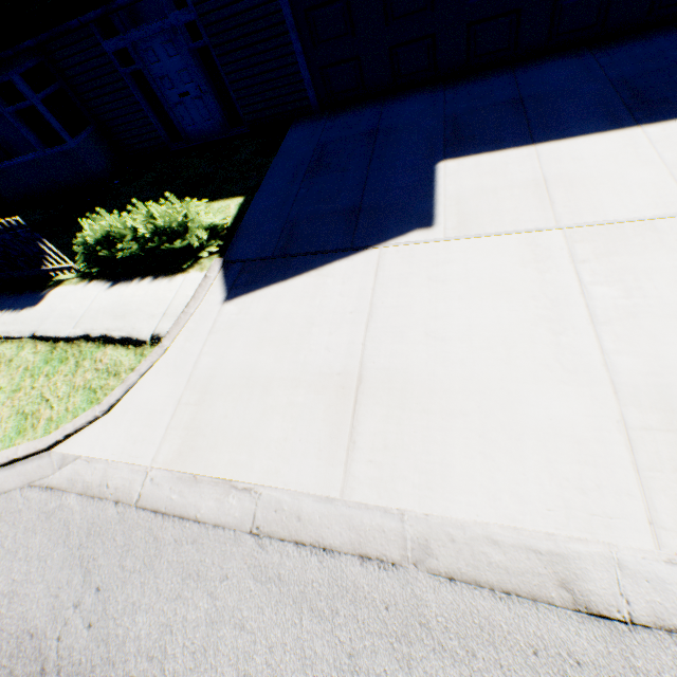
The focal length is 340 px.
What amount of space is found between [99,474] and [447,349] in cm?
394

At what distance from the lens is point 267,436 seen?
3371mm

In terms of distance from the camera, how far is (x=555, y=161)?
182 inches

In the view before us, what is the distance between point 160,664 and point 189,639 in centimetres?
26

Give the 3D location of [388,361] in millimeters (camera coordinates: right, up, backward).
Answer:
(511, -231, -3439)

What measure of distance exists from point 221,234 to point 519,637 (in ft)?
20.4

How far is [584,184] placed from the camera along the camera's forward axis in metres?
4.21

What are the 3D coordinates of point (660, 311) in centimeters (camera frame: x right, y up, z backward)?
(284, 24, -299)

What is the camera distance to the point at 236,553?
2.83 metres

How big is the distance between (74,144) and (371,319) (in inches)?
380

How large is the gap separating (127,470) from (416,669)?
3.19 m

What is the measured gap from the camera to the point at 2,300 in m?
6.61

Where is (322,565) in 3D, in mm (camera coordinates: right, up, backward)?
(-126, -1749, -2609)

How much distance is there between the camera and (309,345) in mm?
3855

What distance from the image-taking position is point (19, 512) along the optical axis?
12.1 feet

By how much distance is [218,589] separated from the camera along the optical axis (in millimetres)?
2715

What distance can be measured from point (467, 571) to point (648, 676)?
988 millimetres

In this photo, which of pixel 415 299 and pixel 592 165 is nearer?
pixel 415 299

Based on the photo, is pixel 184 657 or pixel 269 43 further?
pixel 269 43

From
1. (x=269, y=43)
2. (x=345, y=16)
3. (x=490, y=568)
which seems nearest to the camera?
(x=490, y=568)

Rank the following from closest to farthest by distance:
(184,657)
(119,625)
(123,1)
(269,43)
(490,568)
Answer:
(490,568) < (184,657) < (119,625) < (123,1) < (269,43)

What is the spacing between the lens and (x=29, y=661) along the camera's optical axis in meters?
2.80

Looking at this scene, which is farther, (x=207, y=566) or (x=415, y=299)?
(x=415, y=299)
